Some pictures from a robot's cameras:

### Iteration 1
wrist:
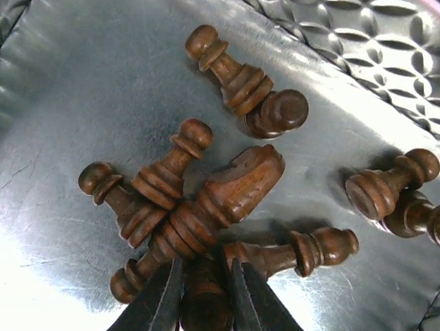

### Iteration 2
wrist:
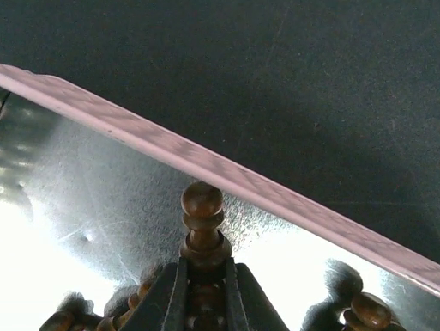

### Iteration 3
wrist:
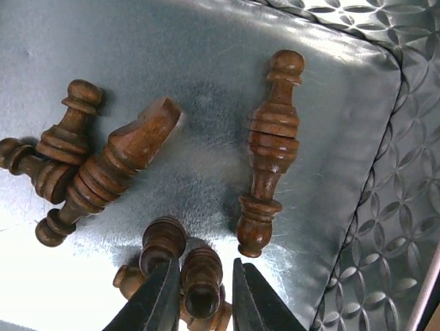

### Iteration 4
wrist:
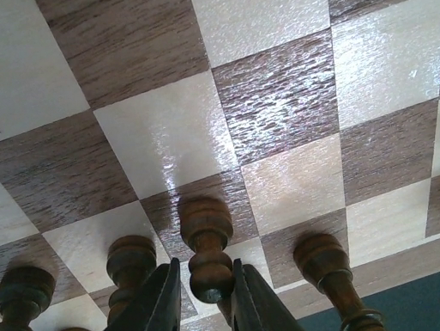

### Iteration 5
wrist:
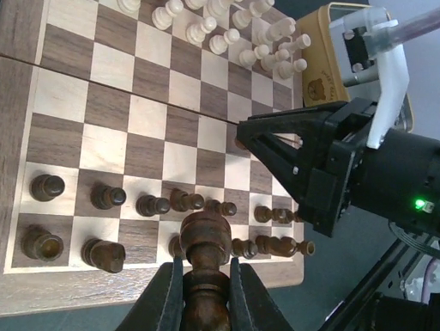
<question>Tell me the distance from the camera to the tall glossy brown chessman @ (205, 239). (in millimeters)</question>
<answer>107 millimeters.</answer>
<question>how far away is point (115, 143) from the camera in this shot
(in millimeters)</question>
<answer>Roughly 226 millimeters from the viewpoint.</answer>
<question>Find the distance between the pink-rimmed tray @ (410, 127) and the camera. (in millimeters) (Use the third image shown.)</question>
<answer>111 millimeters.</answer>
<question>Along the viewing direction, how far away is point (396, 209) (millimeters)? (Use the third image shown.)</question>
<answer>It's about 104 millimeters away.</answer>
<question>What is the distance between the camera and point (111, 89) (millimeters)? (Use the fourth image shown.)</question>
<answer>Depth: 79 millimeters.</answer>
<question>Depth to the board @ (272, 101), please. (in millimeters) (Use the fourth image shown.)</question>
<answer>Roughly 89 millimeters.</answer>
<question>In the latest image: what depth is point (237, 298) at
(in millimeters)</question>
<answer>Its depth is about 70 millimeters.</answer>
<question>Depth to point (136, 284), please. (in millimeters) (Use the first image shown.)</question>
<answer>96 millimeters, roughly.</answer>
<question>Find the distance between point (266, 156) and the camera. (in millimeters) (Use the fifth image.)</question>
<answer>About 260 millimeters from the camera.</answer>
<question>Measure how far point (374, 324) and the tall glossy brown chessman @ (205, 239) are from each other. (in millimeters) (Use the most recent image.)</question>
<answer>That's roughly 426 millimeters.</answer>
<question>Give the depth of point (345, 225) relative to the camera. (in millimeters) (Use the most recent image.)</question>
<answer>Roughly 454 millimeters from the viewpoint.</answer>
